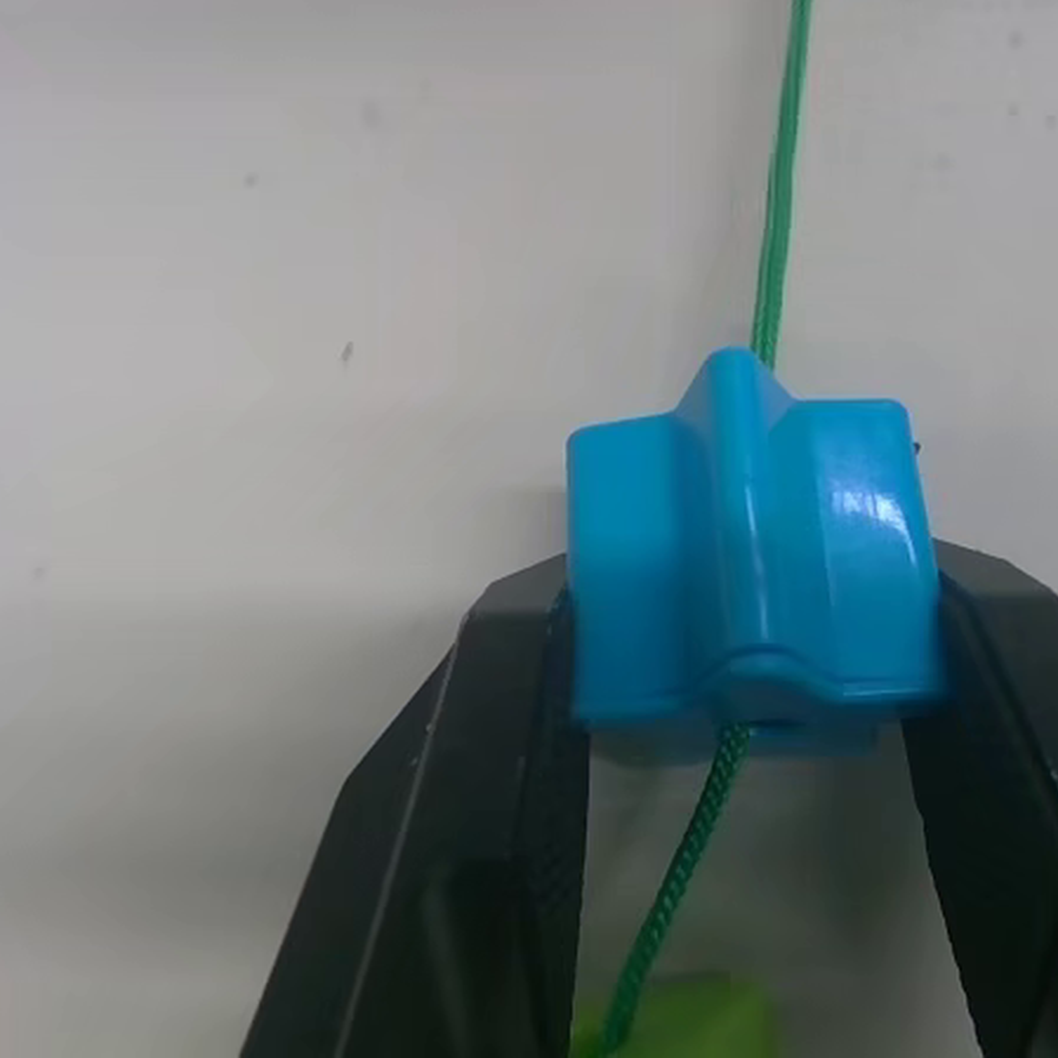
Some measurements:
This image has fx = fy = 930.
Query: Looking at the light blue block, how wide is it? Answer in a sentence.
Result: Edge to edge, the light blue block spans 32 millimeters.
